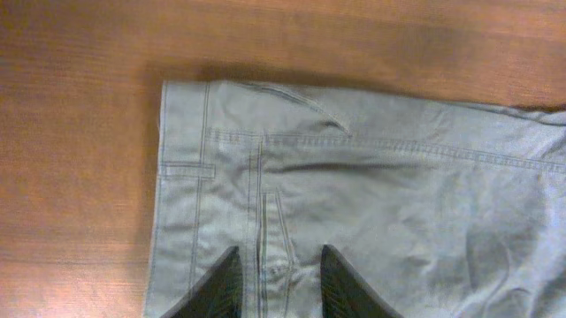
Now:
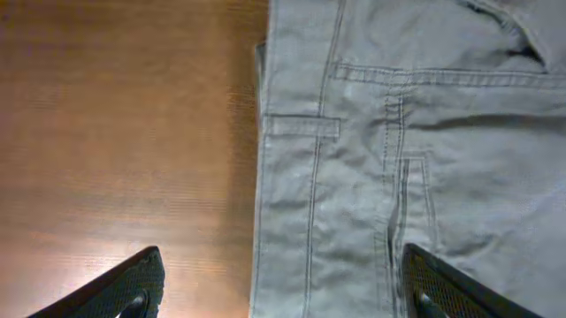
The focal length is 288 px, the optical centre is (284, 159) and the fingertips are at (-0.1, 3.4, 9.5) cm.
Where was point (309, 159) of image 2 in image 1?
[193, 193]
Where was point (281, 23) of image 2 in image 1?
[168, 103]
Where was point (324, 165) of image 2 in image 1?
[204, 197]
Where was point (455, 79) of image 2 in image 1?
[294, 139]
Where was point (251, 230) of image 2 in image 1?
[148, 248]
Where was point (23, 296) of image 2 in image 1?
out of view
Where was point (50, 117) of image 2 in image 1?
out of view
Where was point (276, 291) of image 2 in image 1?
[164, 297]
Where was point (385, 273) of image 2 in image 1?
[253, 281]
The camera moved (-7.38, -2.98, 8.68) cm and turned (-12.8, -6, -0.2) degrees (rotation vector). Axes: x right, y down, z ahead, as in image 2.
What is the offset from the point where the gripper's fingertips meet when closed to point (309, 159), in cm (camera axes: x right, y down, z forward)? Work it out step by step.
Match in image 1: (193, 193)
Lens distortion: small
With the camera's turn undone = (193, 193) rotated by (12.8, 6, 0.2) degrees = (225, 128)
Shift in x = 225 − 309 = -84 px
Pixels from centre = 225 − 284 = -59 px
Depth = (focal length × move right − pixels from centre × move ahead) ÷ shift = (288 × (-7.38) − (-59) × 8.68) ÷ (-84) = (-2125.44 − (-512.12)) ÷ (-84) = -1613.32 ÷ (-84) = 19.2 cm
Right of the camera = (x − centre x) × depth ÷ focal length = (309 − 284) × 19.2 ÷ 288 = 1.7 cm
Down from the camera = (y − centre y) × depth ÷ focal length = (159 − 159) × 19.2 ÷ 288 = 0.0 cm
From the fingertips = (right, down, depth) − fingertips = (1.7, 0.0, 19.2) − (-0.1, 3.4, 9.5) = (1.8, -3.4, 9.7) cm
Would closing now pinch that exact spot? no
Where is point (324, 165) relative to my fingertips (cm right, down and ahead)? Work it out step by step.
Match in image 1: (204, 197)
Lens distortion: small
With the camera's turn undone = (204, 197) rotated by (12.8, 6, 0.2) degrees = (236, 132)
Shift in x = 236 − 324 = -88 px
Pixels from centre = 236 − 284 = -48 px
Depth = (focal length × move right − pixels from centre × move ahead) ÷ shift = (288 × (-7.38) − (-48) × 8.68) ÷ (-88) = (-2125.44 − (-416.64)) ÷ (-88) = -1708.8 ÷ (-88) = 19.4 cm
Right of the camera = (x − centre x) × depth ÷ focal length = (324 − 284) × 19.4 ÷ 288 = 2.7 cm
Down from the camera = (y − centre y) × depth ÷ focal length = (165 − 159) × 19.4 ÷ 288 = 0.4 cm
From the fingertips = (right, down, depth) − fingertips = (2.7, 0.4, 19.4) − (-0.1, 3.4, 9.5) = (2.8, -3.0, 9.9) cm
Would closing now pinch that exact spot? no
